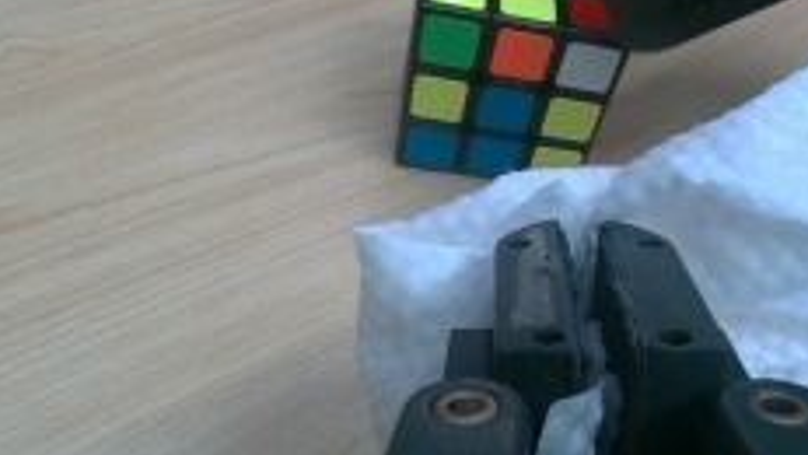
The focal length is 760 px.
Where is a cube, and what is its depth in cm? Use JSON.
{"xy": [515, 68], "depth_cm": 19.9}
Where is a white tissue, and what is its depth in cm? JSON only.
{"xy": [767, 190], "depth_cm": 10.1}
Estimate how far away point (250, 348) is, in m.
0.181
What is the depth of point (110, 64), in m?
0.228
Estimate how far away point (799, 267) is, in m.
0.104
